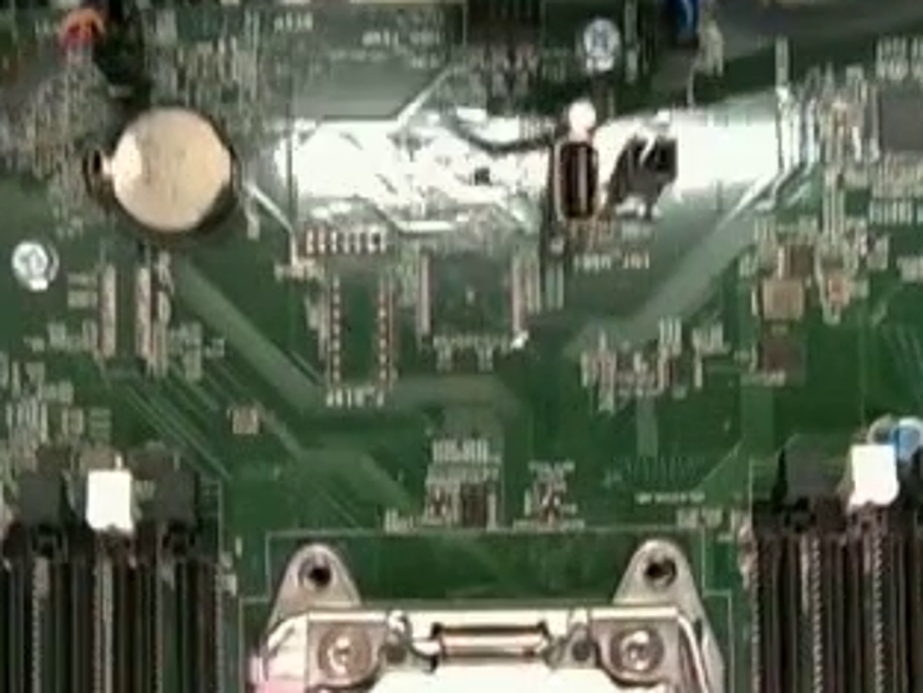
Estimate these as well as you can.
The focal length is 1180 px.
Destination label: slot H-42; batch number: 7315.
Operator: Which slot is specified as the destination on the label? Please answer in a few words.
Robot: Slot H-42
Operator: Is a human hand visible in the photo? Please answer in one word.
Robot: No
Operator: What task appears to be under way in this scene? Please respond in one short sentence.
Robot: A computer circuit board appears to be undergoing inspection or servicing.
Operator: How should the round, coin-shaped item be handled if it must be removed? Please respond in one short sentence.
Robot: It should be eased out gently without using metal tools that could short its contacts.
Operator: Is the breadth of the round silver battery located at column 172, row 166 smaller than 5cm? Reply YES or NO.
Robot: YES
